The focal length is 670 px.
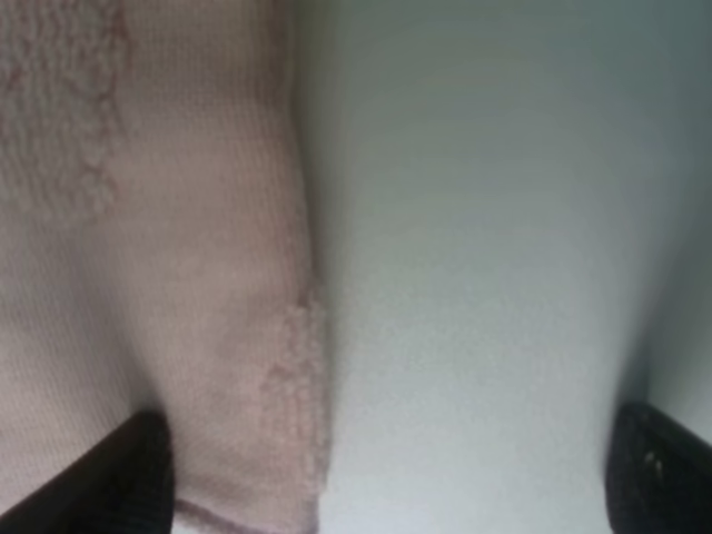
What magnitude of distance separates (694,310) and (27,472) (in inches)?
4.67

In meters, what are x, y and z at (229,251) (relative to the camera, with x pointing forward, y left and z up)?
(0.104, 0.019, 0.002)

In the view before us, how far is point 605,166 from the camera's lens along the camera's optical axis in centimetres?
10.1

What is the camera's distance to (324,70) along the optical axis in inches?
3.93

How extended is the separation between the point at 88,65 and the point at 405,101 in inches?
1.78

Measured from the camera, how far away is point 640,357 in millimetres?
111

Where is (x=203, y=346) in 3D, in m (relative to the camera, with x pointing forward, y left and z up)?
(0.111, 0.025, -0.013)

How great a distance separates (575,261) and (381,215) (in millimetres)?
31

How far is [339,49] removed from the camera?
3.89 inches

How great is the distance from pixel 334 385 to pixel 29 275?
0.173ft

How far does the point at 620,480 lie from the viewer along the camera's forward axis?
10.5cm

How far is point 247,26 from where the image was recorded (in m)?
0.09

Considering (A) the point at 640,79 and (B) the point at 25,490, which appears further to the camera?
(B) the point at 25,490

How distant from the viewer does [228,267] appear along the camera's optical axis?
105mm

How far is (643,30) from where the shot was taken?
0.09m

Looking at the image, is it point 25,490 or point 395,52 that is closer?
point 395,52

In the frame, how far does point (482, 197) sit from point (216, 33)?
0.04m

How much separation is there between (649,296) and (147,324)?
0.08 meters

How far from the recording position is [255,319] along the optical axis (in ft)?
0.35

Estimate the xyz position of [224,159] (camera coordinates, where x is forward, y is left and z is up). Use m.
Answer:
(0.098, 0.019, 0.015)
